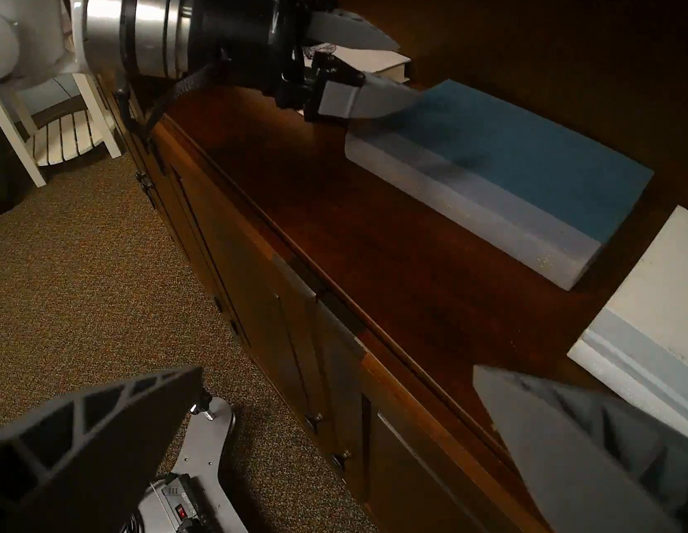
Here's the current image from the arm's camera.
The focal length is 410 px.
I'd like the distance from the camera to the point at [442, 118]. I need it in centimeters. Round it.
39 cm
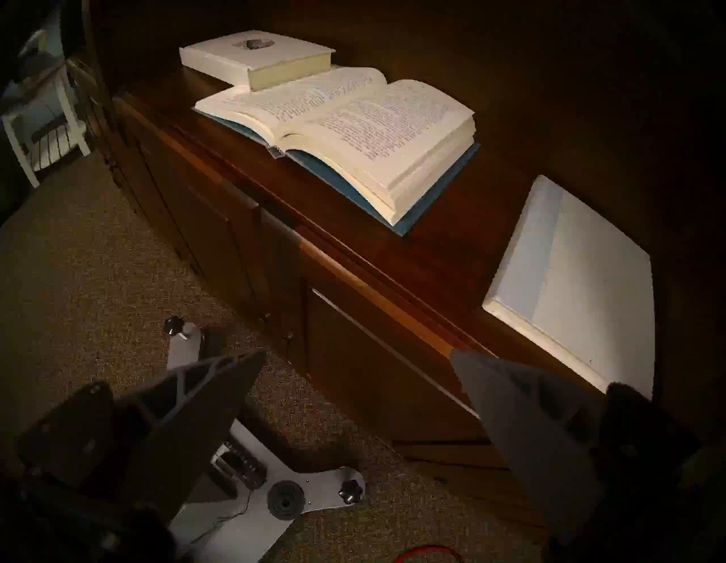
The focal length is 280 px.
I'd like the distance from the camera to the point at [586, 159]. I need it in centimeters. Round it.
30 cm
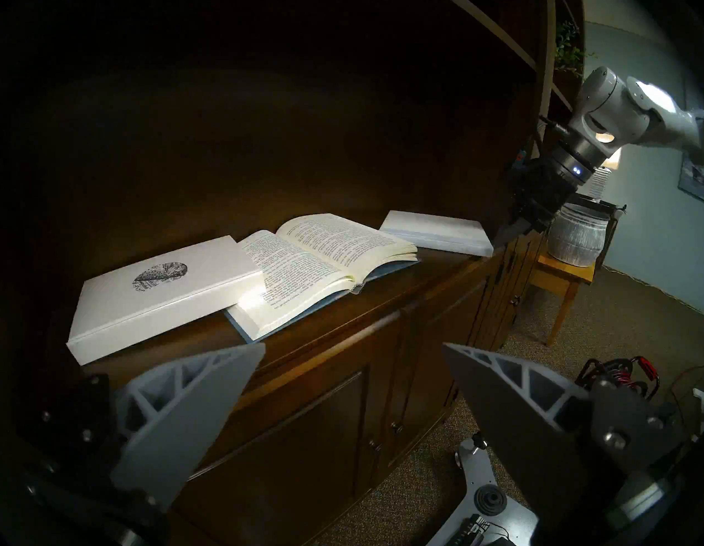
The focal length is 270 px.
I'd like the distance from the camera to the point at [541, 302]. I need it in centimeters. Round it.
175 cm
